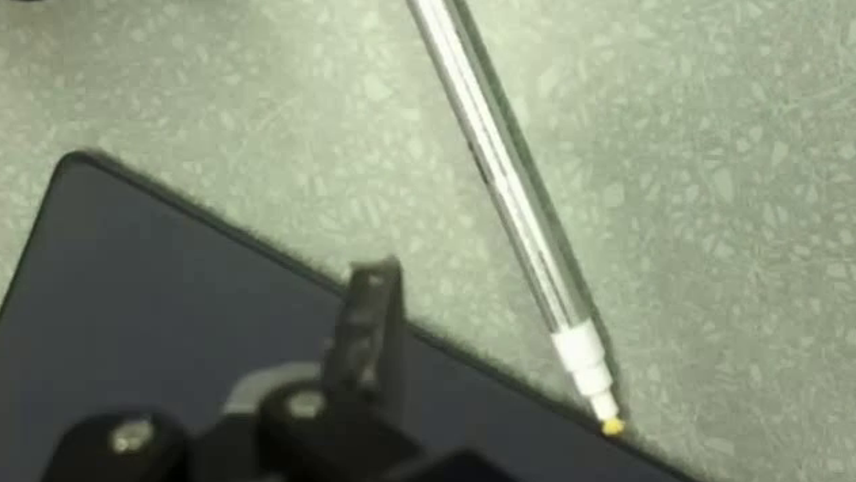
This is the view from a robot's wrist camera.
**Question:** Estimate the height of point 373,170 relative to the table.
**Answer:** 0.0 centimetres

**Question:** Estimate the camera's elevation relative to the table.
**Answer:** 23.7 centimetres

